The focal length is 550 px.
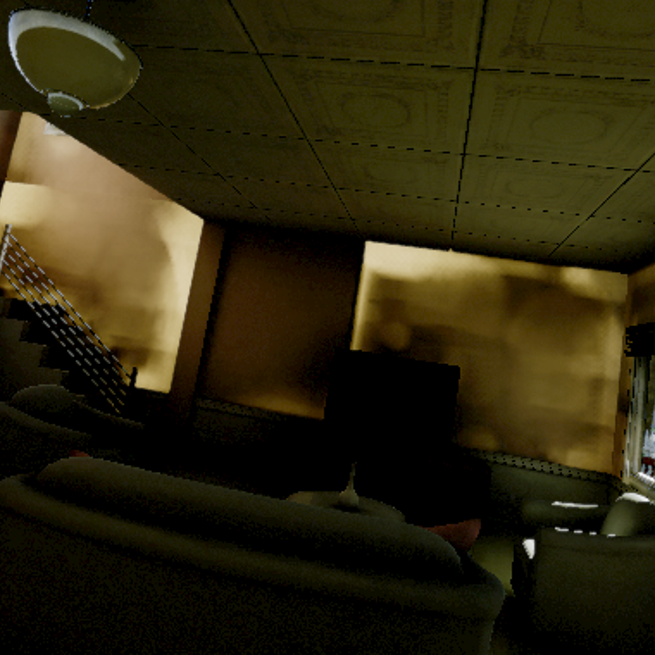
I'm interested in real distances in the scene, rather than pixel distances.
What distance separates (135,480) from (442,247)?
176 inches

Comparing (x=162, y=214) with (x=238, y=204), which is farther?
(x=162, y=214)

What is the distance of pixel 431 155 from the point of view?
133 inches

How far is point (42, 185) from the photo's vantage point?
7245 millimetres

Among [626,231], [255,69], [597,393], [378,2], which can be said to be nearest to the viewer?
[378,2]

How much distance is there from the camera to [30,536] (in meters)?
2.34

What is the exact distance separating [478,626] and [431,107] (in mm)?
2284

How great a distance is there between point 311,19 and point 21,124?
22.3 ft

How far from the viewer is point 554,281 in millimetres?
5947

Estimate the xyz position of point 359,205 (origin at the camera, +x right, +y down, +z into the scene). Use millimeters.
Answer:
(296, -1114, 4862)

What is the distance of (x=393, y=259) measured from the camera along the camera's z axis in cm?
630

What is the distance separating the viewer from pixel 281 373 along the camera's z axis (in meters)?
6.47

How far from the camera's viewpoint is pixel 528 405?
233 inches

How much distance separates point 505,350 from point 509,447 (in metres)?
1.02

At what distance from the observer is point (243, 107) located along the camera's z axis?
3.13 m

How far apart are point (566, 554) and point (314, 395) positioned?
11.5 ft

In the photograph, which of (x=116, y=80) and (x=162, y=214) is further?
(x=162, y=214)

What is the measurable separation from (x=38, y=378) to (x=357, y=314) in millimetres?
3419

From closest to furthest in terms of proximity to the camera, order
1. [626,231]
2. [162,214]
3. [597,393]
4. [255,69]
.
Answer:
[255,69], [626,231], [597,393], [162,214]

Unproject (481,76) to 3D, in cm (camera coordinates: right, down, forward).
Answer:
(69, -113, 234)

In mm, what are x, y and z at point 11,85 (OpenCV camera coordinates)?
(-1970, -1529, 3399)

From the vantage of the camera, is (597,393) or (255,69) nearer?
(255,69)

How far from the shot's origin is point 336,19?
2.10 m
